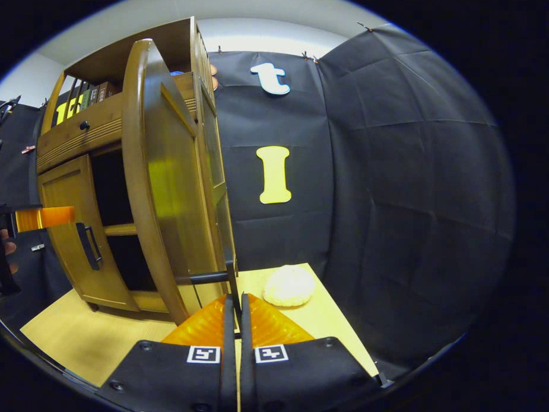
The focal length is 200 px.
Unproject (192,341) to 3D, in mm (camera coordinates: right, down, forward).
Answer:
(-35, 75, 63)

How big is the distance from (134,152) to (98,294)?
622mm

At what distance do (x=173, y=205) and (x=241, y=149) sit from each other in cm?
80.7

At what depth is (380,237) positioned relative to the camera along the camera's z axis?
79.5 cm

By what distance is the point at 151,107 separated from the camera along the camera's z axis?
96 millimetres

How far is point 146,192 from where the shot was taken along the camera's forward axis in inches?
3.65

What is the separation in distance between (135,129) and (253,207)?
849mm

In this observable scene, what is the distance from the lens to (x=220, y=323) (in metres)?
0.084

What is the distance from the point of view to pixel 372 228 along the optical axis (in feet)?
2.762

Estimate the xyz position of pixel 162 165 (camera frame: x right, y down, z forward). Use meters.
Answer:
(-0.084, -0.037, 0.125)

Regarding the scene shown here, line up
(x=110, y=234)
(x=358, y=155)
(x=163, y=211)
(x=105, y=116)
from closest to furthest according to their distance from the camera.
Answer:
(x=163, y=211) → (x=105, y=116) → (x=110, y=234) → (x=358, y=155)

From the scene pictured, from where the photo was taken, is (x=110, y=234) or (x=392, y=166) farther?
(x=392, y=166)

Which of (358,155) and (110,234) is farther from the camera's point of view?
(358,155)

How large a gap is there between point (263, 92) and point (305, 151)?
17.39 inches

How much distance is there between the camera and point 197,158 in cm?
32.6

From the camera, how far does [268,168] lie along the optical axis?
933mm

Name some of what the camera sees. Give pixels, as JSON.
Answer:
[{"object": "tabletop", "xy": [91, 336]}]

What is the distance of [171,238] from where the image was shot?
0.122 m
